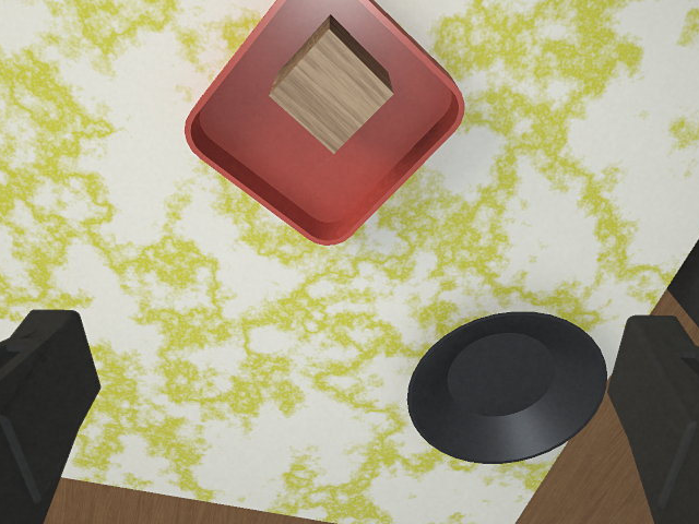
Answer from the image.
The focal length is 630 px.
How much further away from here is the spot at pixel (381, 347) than the tray @ (291, 153)? Roughly is fine. It's 81 mm deeper.
Distance of the block @ (331, 85) from the lens? Roughly is fine. That's 322 mm.
What's the depth of the spot at pixel (217, 120) in this frame? Roughly is fine. Looks like 378 mm.
Please tell me the depth of the plate @ (507, 388) as seen from the camera. Roughly is fine. It's roughly 486 mm from the lens.
